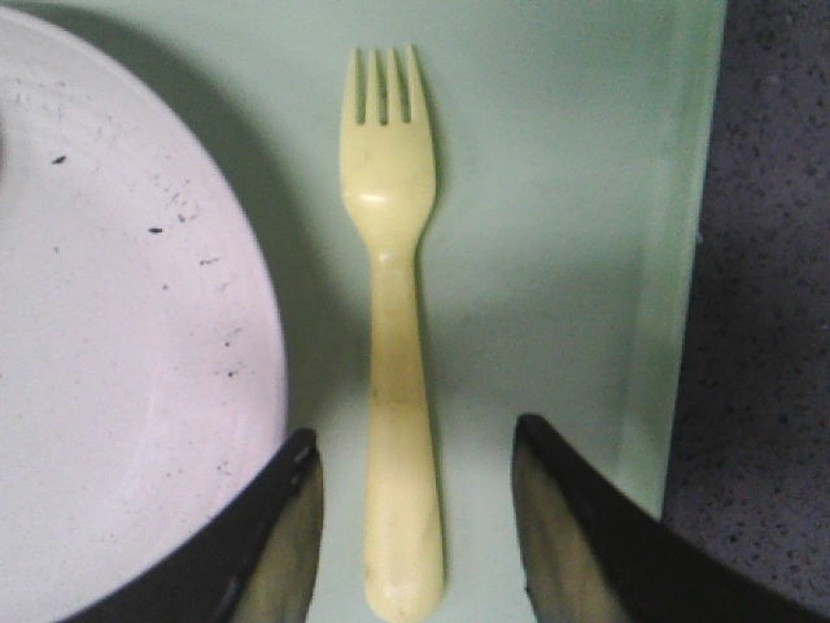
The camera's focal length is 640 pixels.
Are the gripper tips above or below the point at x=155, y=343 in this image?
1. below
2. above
1

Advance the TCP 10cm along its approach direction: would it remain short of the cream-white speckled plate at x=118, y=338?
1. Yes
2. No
2

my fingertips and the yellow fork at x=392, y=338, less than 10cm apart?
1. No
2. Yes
2

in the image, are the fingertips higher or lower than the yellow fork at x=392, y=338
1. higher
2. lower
2

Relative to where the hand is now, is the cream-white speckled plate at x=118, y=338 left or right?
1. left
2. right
1

